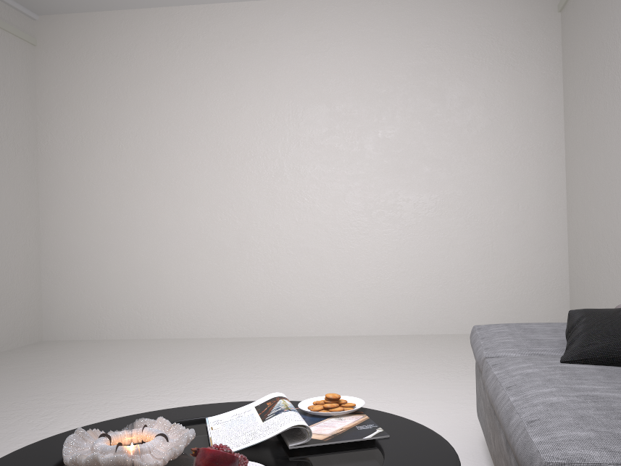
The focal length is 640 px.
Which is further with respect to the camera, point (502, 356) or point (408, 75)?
point (408, 75)

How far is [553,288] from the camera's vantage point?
5724mm

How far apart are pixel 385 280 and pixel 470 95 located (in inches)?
74.2

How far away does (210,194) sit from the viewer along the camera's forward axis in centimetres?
626

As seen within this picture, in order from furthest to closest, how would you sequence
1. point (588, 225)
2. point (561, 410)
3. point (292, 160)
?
1. point (292, 160)
2. point (588, 225)
3. point (561, 410)

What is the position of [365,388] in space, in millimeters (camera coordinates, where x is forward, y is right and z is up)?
(3826, 331, -930)

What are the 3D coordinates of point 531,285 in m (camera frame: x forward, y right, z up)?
(5.76, 2.02, -0.48)

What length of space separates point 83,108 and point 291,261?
2560 mm

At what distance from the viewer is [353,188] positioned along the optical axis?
603cm

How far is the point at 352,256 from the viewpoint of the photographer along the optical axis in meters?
6.03

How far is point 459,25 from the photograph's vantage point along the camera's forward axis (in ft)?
19.3

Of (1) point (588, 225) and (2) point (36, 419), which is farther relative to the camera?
(1) point (588, 225)

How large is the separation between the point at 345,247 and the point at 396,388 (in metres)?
2.39

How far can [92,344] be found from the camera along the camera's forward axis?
6.10m

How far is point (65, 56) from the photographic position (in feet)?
21.3

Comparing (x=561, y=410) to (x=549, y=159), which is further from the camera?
(x=549, y=159)

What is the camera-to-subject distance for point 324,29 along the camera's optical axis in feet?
20.0

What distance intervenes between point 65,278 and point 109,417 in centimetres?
341

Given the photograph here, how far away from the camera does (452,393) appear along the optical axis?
360 centimetres

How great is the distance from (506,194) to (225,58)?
2.96 metres

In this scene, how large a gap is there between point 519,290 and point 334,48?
9.36 ft

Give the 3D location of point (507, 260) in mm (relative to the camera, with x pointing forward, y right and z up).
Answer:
(5797, 1810, -253)

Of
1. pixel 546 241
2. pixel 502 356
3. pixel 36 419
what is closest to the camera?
pixel 502 356
